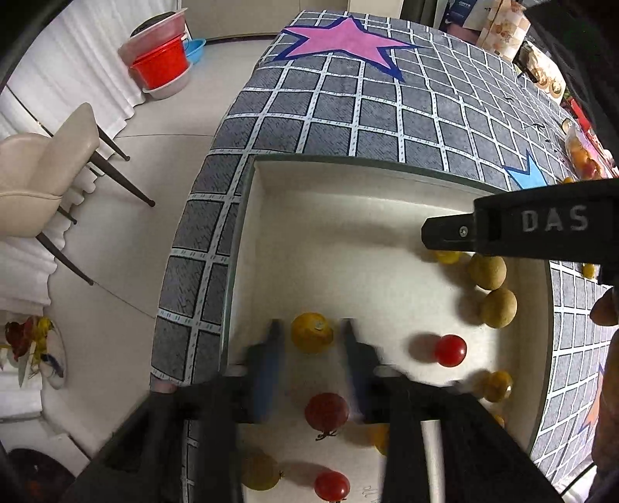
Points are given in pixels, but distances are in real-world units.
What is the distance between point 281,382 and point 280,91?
0.242 meters

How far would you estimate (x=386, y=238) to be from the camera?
146 mm

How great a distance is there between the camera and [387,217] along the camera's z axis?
15.0cm

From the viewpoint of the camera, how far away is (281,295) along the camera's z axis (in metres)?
0.137

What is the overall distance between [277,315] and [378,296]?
2.38 inches

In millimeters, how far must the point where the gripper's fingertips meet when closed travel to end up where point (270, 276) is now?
37

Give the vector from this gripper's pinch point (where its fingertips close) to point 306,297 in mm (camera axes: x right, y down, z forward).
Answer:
(-3, -15, 6)

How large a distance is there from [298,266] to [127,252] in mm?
918

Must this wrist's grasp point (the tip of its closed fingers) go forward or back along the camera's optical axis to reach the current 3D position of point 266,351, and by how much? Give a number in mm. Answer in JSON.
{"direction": "back", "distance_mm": 42}

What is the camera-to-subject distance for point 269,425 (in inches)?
4.58

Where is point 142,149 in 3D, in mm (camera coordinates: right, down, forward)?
(-825, -558, 845)

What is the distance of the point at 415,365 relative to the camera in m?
0.125

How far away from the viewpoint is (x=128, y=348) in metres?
0.639

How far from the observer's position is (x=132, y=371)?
61.9 cm

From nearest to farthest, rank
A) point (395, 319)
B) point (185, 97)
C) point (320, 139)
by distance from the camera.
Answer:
point (395, 319)
point (320, 139)
point (185, 97)

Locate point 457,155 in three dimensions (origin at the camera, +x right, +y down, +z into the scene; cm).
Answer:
(12.9, -9.6, 16.7)

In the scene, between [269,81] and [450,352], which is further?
[269,81]

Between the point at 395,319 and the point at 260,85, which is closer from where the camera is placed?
the point at 395,319

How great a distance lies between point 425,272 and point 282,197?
0.105 m

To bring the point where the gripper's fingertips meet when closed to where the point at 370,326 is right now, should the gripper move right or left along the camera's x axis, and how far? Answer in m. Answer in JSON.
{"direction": "right", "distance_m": 0.034}

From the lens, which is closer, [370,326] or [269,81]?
[370,326]

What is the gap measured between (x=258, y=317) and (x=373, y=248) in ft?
0.266

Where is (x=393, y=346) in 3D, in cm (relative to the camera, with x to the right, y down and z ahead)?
(4.8, 4.9, 12.9)

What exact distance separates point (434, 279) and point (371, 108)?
0.519ft

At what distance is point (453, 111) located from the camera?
0.183 meters

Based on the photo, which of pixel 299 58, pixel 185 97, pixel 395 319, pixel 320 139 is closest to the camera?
pixel 395 319

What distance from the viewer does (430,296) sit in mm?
136
